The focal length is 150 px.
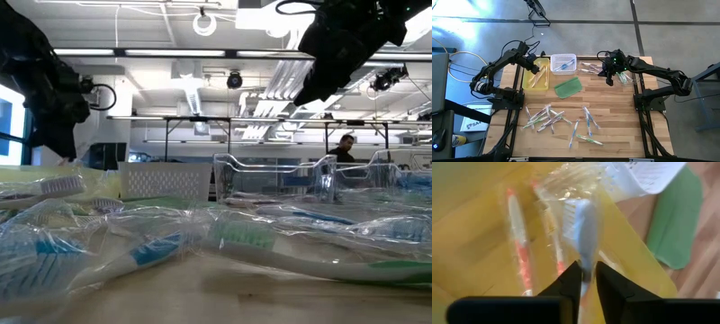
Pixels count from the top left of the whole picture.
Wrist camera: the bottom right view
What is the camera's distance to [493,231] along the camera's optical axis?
0.163 meters

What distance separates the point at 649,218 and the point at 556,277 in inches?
7.25

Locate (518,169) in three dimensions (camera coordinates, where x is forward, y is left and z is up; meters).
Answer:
(0.174, 0.070, 0.090)

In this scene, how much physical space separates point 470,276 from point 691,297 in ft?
1.225

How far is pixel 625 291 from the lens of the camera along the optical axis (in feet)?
0.205

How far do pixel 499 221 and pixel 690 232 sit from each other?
1.096 ft

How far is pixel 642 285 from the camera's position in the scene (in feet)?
0.793

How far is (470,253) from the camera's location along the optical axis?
0.507ft

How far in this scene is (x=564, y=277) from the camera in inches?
3.07

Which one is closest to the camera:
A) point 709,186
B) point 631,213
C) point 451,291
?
point 451,291

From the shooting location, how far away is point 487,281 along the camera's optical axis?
0.159 metres

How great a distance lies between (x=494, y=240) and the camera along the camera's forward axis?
16.4 centimetres

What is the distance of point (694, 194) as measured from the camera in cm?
28.9

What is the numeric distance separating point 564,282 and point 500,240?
0.126 meters

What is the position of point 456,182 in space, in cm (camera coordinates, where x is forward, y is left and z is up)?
(15.0, 12.5, 6.5)

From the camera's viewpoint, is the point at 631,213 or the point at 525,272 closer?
the point at 525,272

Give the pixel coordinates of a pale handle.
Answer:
(579, 215)

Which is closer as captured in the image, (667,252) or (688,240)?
(667,252)
